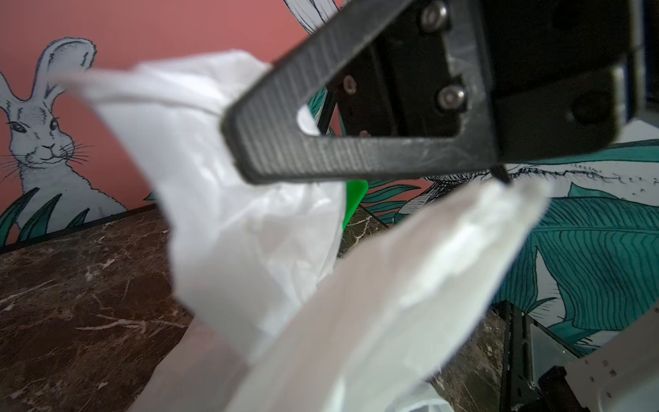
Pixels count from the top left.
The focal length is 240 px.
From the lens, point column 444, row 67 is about 0.068 m away.
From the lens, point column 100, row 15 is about 0.314 m away.
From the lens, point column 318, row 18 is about 0.601 m away.
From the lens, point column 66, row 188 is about 0.388 m away.
